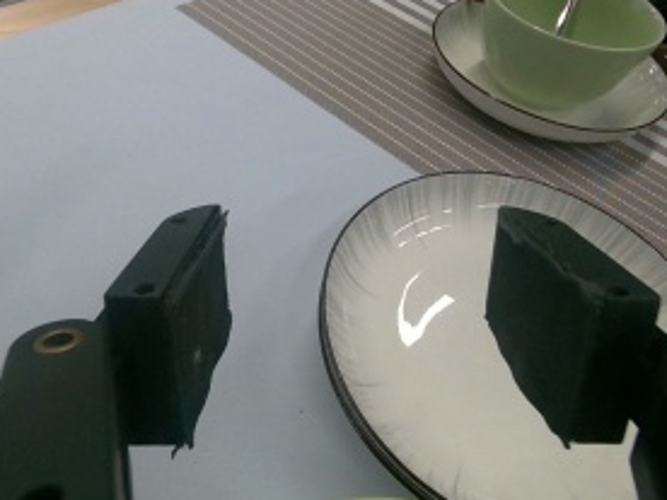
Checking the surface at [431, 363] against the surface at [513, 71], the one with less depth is the surface at [431, 363].
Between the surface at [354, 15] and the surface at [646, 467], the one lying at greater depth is the surface at [354, 15].
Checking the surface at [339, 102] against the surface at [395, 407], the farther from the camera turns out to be the surface at [339, 102].
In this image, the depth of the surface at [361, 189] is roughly 32.1 cm.
